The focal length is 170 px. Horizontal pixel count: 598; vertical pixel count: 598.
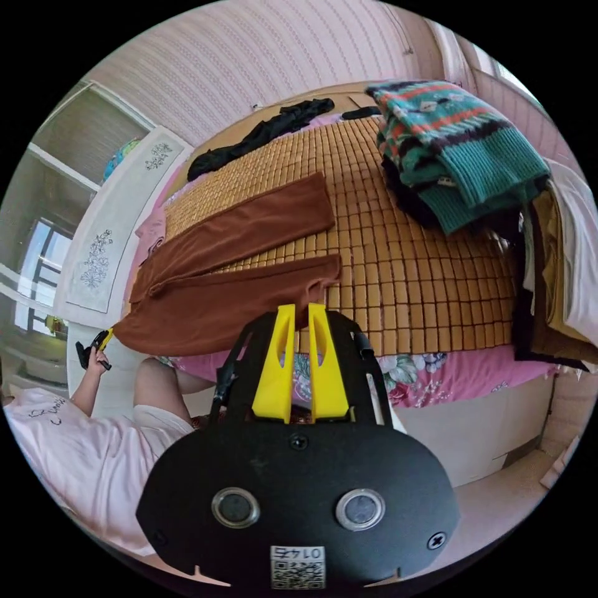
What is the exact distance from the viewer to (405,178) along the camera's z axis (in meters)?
0.187

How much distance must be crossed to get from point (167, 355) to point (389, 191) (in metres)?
0.657

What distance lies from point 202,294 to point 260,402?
1.299 ft

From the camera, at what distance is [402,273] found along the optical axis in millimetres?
234

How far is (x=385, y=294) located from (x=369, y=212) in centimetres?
15.8

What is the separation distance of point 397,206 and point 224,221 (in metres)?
0.435

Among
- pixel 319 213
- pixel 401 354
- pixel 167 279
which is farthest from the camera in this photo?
pixel 167 279

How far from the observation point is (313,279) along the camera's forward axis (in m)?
0.286

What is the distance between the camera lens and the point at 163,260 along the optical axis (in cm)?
53.4

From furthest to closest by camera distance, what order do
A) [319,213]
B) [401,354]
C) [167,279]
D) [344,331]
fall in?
[167,279] → [319,213] → [401,354] → [344,331]

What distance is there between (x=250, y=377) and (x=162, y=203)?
137.7 cm

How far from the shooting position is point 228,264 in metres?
0.378

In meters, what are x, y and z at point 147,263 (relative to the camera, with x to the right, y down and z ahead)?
(-0.688, -0.188, 0.594)

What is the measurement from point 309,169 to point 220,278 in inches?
13.77

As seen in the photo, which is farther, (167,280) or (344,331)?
(167,280)

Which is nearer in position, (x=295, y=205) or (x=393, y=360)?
(x=393, y=360)

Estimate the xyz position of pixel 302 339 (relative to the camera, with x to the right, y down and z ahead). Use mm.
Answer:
(4, 54, 266)

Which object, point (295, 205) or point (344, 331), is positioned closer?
point (344, 331)

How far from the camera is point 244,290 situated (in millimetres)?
336

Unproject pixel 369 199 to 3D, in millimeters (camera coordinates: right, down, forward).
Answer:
(134, -204, 285)

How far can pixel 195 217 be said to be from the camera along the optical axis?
528 millimetres

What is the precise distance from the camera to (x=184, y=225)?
1.803ft

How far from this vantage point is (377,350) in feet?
0.742
